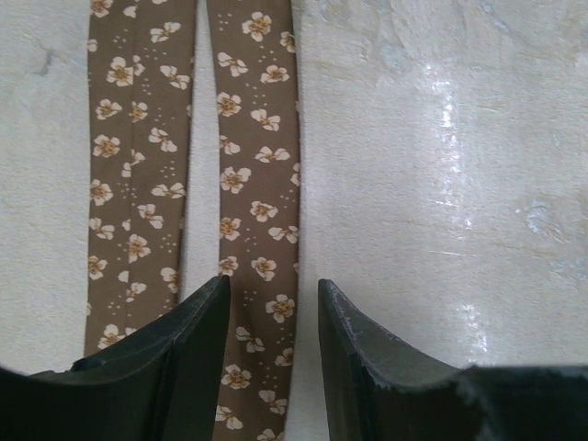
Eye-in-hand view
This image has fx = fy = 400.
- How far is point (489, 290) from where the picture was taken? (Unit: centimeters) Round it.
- Around 16 cm.
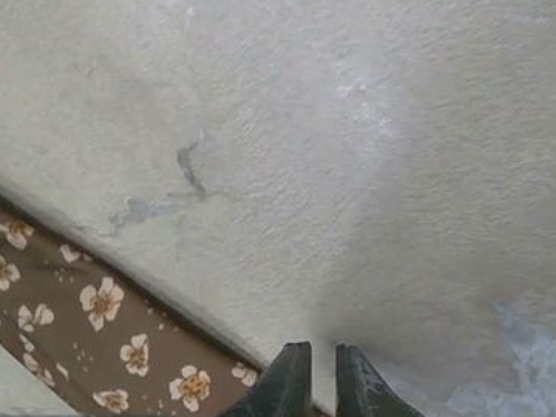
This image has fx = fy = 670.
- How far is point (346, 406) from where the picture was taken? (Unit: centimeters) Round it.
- Around 10 cm.
